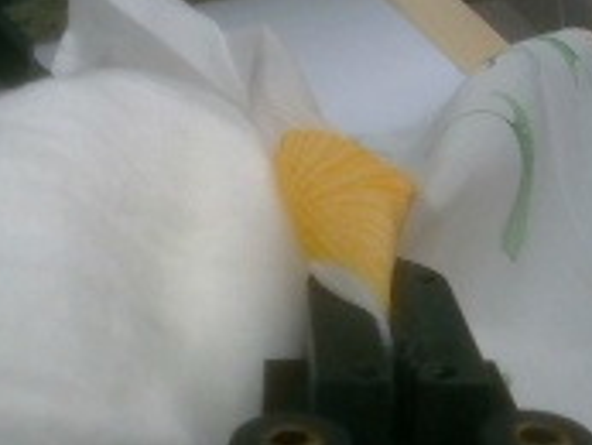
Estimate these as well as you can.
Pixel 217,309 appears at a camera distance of 0.12 m.
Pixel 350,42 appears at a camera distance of 0.45 m.
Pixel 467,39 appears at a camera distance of 0.50 m.
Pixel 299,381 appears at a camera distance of 0.09 m.
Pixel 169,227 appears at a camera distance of 0.13 m.
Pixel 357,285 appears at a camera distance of 0.10 m.
